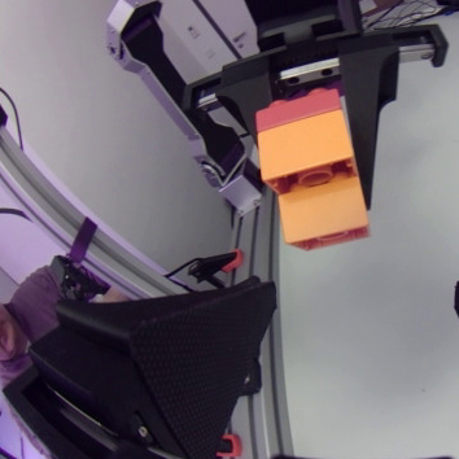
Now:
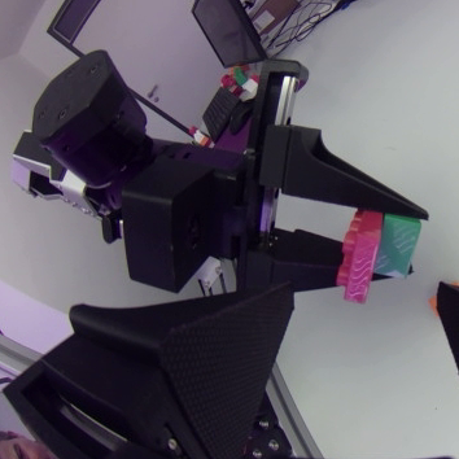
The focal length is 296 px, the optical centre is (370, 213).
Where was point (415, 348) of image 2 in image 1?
[427, 324]
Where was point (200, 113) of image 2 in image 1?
hidden
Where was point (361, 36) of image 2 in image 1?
[458, 43]
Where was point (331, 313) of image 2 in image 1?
[355, 270]
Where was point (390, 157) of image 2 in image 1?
[458, 150]
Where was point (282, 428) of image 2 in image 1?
[262, 363]
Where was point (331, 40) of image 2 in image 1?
hidden
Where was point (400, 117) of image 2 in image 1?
out of view
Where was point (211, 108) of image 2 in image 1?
hidden
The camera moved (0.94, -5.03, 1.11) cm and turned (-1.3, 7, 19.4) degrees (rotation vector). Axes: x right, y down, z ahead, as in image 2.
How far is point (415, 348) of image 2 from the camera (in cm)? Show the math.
In image 1: (427, 324)
Lens distortion: too large to triangulate
Depth by eye ≈ 27.0 cm
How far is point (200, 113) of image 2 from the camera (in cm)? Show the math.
In image 1: hidden, so can't triangulate
Depth by eye ≈ 231.6 cm
